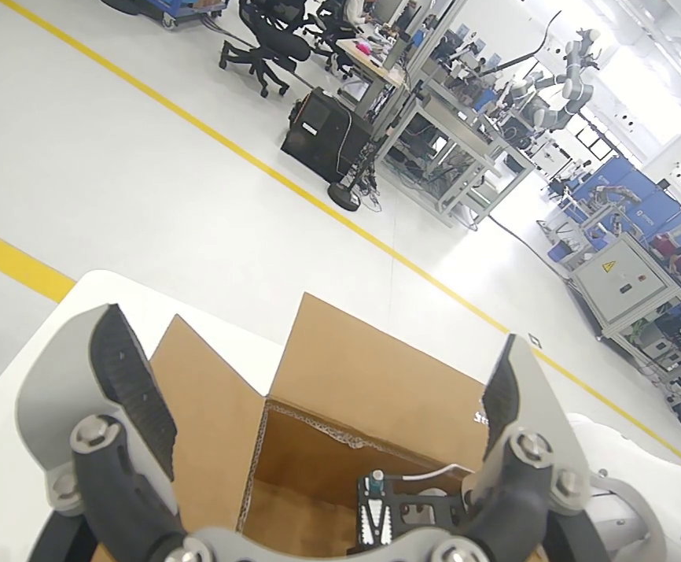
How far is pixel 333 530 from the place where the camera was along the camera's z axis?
0.448 m

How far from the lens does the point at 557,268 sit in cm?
506.8

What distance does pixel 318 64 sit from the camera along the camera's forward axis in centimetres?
476.3

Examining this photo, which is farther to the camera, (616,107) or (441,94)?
(616,107)

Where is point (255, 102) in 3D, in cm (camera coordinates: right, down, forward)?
(-68.1, -142.9, 313.8)

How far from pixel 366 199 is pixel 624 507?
2.935m

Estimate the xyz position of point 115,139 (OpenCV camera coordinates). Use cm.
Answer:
(-110.1, -69.3, 185.6)

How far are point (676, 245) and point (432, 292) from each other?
3.630 metres

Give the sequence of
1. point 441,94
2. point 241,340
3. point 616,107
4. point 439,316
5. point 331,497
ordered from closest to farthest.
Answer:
point 331,497, point 241,340, point 439,316, point 441,94, point 616,107

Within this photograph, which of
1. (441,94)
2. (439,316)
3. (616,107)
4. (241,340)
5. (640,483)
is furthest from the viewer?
(616,107)

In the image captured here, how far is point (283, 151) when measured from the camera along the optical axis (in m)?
2.787

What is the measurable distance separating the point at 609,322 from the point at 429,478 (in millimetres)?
4609

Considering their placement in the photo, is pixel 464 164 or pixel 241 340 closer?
pixel 241 340

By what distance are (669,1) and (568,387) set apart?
6554mm

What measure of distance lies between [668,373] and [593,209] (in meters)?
2.373

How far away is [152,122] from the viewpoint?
7.001ft

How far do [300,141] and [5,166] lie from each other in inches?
68.67

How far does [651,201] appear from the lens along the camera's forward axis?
17.102 feet

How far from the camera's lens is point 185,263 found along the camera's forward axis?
62.30 inches

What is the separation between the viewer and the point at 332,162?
279.8 cm

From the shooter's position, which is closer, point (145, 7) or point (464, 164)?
point (145, 7)

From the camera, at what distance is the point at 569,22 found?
18.850 ft

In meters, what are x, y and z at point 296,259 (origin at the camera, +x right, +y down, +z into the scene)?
(-0.238, -0.114, 2.034)
